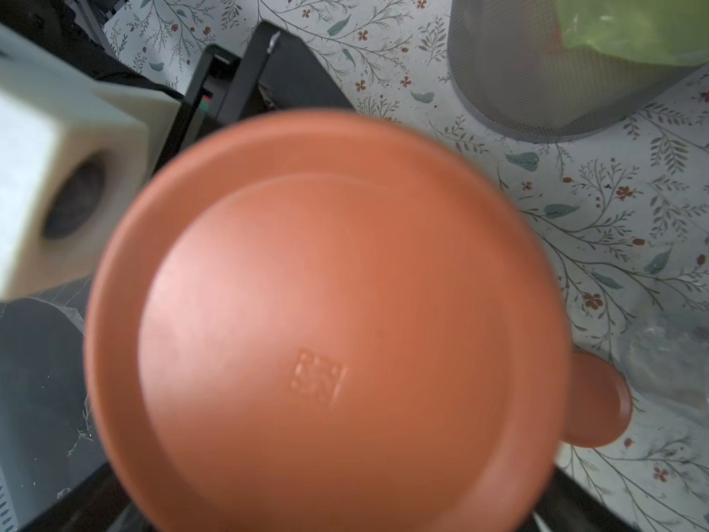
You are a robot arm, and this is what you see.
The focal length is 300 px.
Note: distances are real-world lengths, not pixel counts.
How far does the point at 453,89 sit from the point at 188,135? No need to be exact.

approx. 13 in

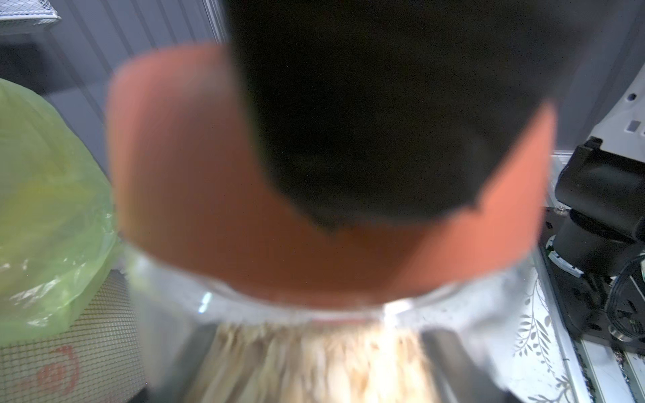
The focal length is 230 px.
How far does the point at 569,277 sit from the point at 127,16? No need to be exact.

approx. 34 in

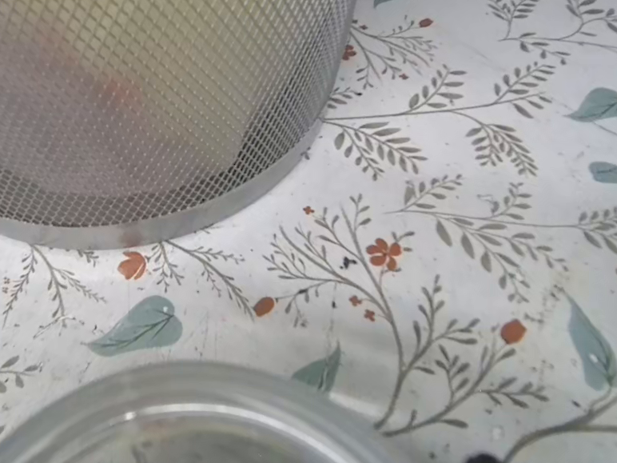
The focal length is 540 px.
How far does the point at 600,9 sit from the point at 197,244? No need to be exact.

approx. 10 in

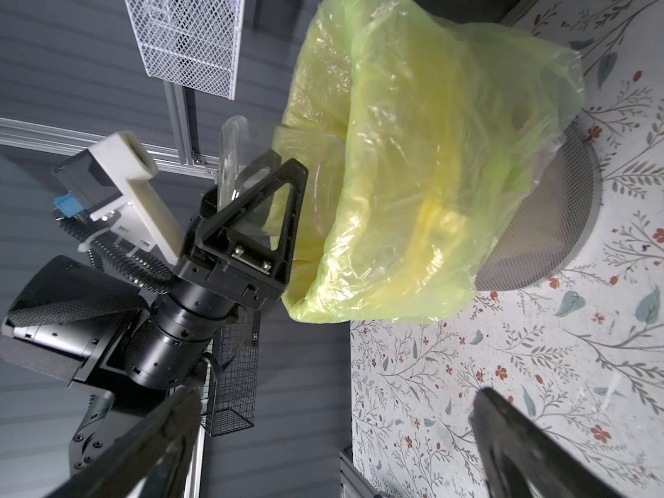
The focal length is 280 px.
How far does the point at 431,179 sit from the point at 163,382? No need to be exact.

approx. 9 in

